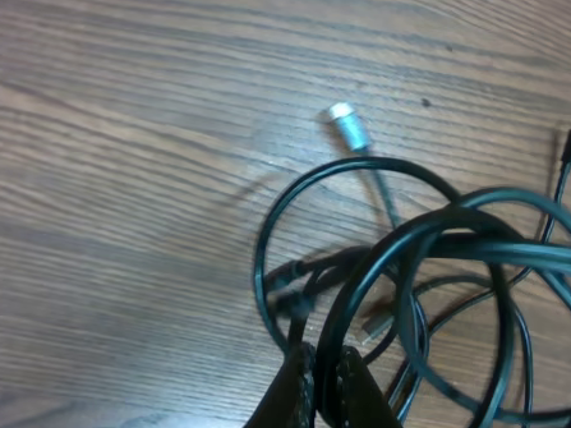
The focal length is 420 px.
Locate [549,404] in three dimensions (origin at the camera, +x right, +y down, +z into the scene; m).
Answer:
(0.197, 0.142, 0.286)

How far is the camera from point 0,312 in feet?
0.78

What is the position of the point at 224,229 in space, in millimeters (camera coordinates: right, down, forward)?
(-35, 9, 251)

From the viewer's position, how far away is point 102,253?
24.3 cm

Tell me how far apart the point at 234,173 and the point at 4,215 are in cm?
12.2

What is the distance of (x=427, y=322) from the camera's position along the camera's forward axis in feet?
0.89

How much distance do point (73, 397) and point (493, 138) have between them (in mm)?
305

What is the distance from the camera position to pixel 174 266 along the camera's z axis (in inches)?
9.76

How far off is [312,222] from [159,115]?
0.11 metres

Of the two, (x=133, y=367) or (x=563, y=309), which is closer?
(x=133, y=367)

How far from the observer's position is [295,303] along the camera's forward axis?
0.846 feet

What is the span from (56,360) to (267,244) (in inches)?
5.21

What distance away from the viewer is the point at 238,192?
0.822ft

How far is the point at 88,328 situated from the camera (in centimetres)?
24.4

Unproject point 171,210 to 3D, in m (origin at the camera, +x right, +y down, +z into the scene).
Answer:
(-0.064, -0.002, 0.246)

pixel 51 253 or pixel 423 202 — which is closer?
pixel 51 253

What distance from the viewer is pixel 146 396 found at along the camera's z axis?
24.9 cm

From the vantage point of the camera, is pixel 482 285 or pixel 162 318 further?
pixel 482 285

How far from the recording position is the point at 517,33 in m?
0.27

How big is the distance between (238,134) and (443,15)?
0.15m

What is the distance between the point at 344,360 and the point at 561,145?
0.28 meters
